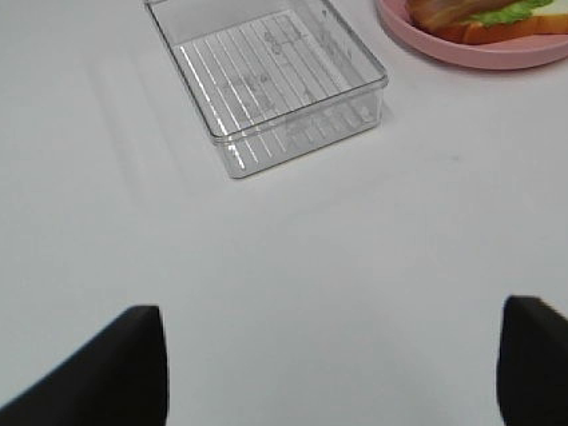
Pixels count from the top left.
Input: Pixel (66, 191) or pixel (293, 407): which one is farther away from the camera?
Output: Pixel (66, 191) lies farther out.
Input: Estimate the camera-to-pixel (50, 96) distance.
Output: I'd estimate 21.9 inches.
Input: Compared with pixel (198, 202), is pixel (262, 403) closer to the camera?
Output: yep
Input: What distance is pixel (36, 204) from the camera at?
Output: Estimated at 19.1 inches.
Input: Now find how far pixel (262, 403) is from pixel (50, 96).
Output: That's roughly 12.8 inches.
